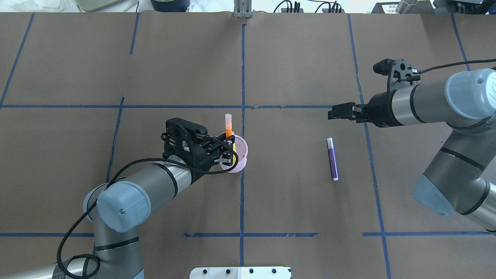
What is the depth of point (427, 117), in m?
0.477
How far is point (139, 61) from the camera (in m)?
0.956
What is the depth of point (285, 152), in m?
0.846
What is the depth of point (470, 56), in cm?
98.0
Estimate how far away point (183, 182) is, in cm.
50.4
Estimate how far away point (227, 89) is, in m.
0.925
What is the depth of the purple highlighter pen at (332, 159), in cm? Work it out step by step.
True size ≈ 13.8 cm
Edges: (328, 137), (336, 181)
Size in pixels = √((336 - 328)² + (181 - 137)²) = 45 px
Focal length ≈ 270 px
Distance = focal length · true size / size in pixels = 270 · 13.8 / 45 = 82.8 cm
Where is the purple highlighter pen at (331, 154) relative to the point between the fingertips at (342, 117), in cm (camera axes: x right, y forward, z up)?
1.2, 13.1, -10.5
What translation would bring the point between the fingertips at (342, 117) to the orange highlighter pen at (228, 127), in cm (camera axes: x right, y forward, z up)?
-29.3, -3.5, -2.8
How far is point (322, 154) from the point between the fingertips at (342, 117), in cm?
17.7
